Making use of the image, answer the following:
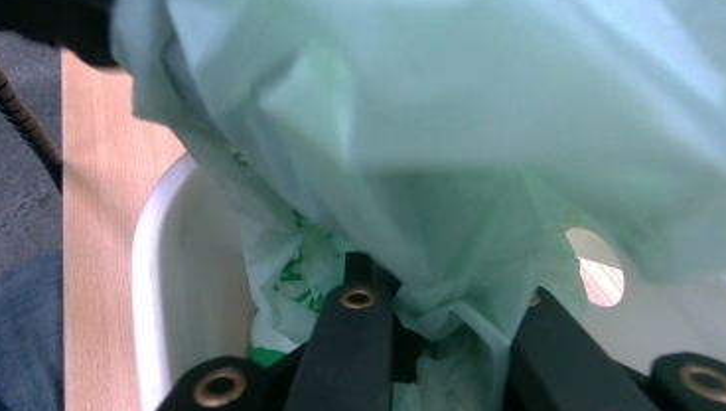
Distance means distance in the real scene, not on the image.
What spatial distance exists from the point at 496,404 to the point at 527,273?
0.021 m

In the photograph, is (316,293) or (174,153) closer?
(316,293)

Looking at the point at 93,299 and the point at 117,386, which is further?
the point at 93,299

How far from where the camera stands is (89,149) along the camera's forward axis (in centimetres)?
30.8

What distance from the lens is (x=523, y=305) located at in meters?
0.068

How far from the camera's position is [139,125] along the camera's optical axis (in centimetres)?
32.1

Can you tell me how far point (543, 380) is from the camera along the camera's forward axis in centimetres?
5.5

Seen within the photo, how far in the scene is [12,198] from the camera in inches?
39.96

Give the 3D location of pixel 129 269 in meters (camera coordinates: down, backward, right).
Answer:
(0.038, -0.261, -0.140)

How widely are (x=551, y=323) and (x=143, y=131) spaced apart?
0.324 meters

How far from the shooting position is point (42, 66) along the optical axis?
1.262 meters

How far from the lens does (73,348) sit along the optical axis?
0.775 ft

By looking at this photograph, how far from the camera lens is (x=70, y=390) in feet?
0.740

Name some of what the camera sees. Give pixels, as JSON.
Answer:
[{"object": "green bag", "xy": [450, 103]}]

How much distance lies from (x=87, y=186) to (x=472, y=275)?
300 millimetres

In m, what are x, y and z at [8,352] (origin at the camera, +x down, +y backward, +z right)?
(0.102, -0.305, -0.246)

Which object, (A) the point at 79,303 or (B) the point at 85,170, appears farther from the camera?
(B) the point at 85,170

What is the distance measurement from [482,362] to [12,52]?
1695 mm
